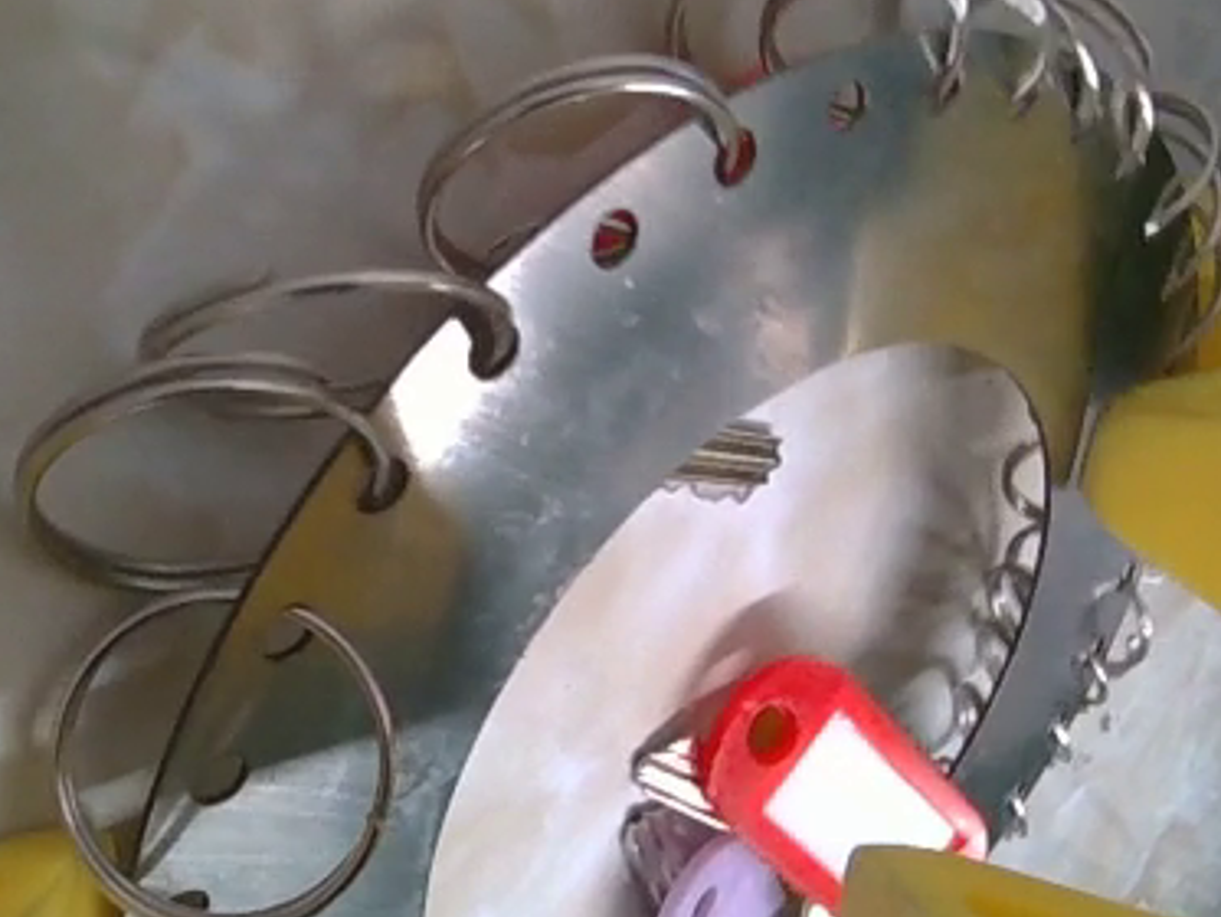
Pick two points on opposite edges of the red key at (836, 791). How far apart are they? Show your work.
Actual span: about 2.2 cm
Endpoints: (769, 859), (901, 727)
Span in the image = sqrt((901 - 769)^2 + (859 - 727)^2) = 187 px
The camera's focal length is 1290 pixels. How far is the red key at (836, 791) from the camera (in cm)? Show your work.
Depth = focal length * actual span / span in the image = 1290 * 2.2 / 187 = 15.2 cm
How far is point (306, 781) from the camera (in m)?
0.10
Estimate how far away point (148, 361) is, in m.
0.08
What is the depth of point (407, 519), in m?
0.09
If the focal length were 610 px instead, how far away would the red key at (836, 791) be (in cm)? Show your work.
Depth = focal length * actual span / span in the image = 610 * 2.2 / 187 = 7.2 cm
